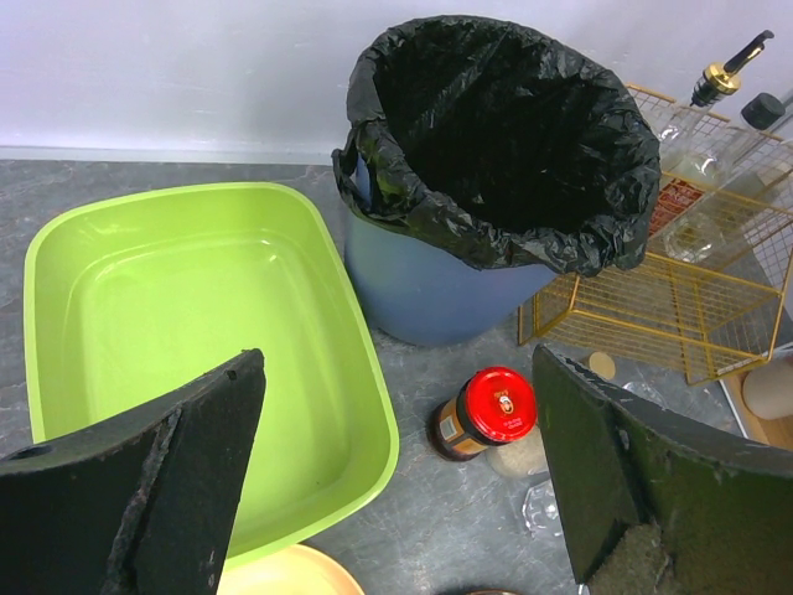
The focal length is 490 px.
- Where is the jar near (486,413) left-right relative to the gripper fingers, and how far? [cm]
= 7.3 right
